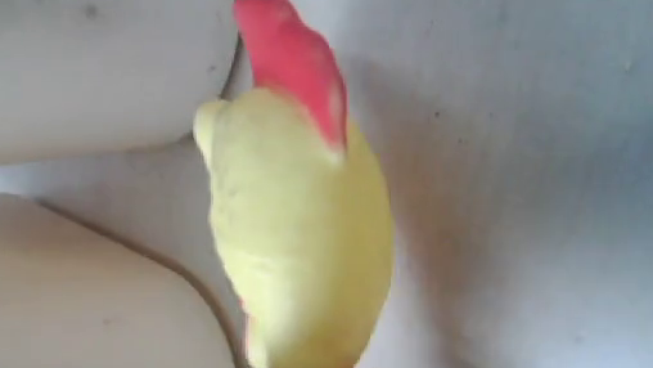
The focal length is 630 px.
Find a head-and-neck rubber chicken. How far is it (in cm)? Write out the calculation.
Location: (301, 212)
Edges: (239, 297), (391, 274)
Apparent size = sqrt((391 - 239)^2 + (297 - 274)^2) = 154 px
Real size ≈ 2.6 cm
Distance = focal length * real size / apparent size = 630 * 2.6 / 154 = 10.6 cm
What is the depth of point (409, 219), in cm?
14.6
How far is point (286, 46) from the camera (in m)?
0.103
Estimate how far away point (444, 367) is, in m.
0.146
